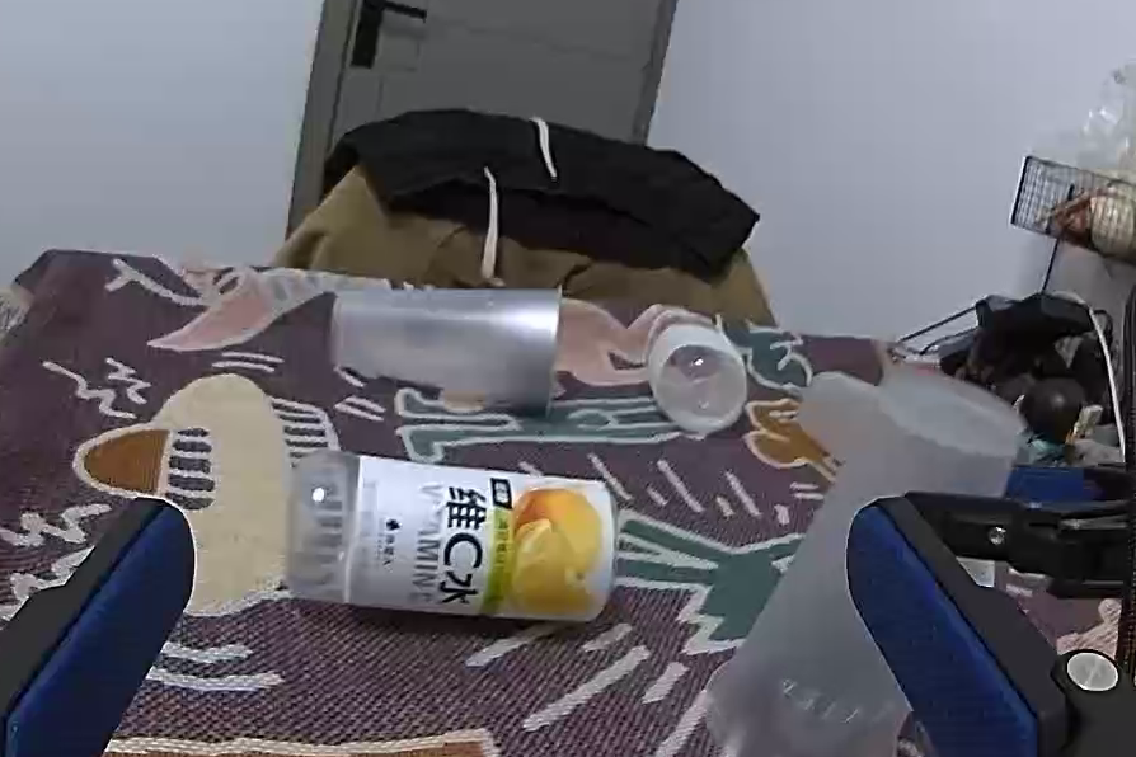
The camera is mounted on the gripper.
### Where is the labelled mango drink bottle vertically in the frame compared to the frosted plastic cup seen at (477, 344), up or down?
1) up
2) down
2

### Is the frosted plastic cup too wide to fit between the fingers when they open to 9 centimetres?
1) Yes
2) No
2

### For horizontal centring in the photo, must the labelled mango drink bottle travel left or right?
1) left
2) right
2

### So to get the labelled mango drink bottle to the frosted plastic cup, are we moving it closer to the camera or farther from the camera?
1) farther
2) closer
1

